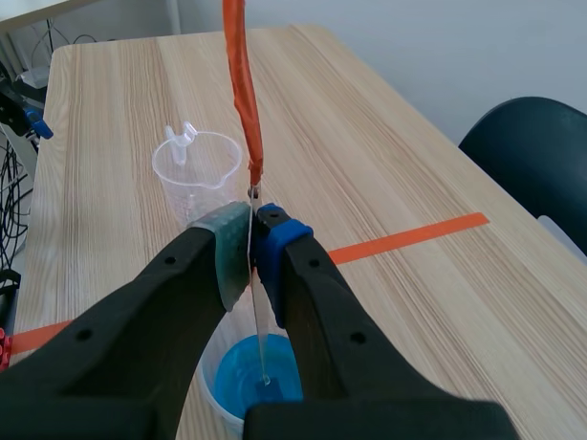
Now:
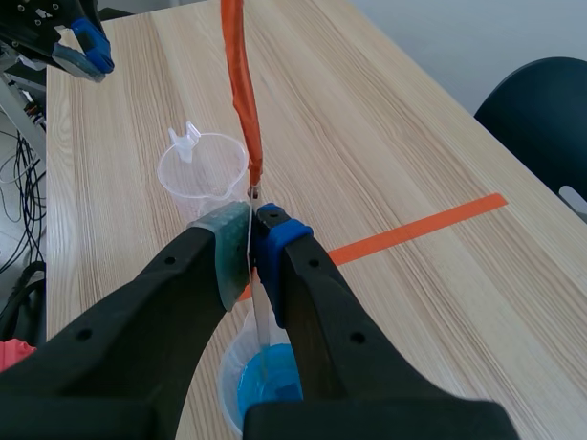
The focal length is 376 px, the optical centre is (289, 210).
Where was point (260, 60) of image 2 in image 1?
[257, 84]
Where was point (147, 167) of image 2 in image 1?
[140, 168]
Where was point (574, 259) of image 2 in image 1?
[553, 275]
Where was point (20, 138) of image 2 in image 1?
[9, 150]
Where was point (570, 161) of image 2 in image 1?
[546, 190]
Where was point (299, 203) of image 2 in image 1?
[288, 209]
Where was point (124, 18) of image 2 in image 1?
[130, 40]
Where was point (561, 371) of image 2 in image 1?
[545, 379]
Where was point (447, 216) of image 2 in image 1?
[432, 230]
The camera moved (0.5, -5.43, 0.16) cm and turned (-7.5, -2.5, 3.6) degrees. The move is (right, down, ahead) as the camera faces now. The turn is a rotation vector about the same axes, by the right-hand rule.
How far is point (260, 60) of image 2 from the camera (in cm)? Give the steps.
Same point in image 1: (257, 84)
Lens distortion: small
Corrected for the turn = (257, 84) rotated by (7.5, 2.5, -3.6) degrees = (262, 29)
Shift in y = 29 - 60 = -31 px
Pixels from centre = 29 - 210 = -181 px
Depth = (focal length * move down - pixels from centre * move ahead) / shift = (376 * (-5.43) - (-181) * 0.16) / (-31) = (-2041.68 - (-28.96)) / (-31) = -2012.72 / (-31) = 64.9 cm
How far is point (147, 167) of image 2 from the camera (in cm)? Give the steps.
Same point in image 1: (140, 168)
Lens distortion: small
Corrected for the turn = (140, 168) rotated by (7.5, 2.5, -3.6) degrees = (152, 127)
Shift in y = 127 - 167 = -40 px
Pixels from centre = 127 - 210 = -83 px
Depth = (focal length * move down - pixels from centre * move ahead) / shift = (376 * (-5.43) - (-83) * 0.16) / (-40) = (-2041.68 - (-13.28)) / (-40) = -2028.4 / (-40) = 50.7 cm
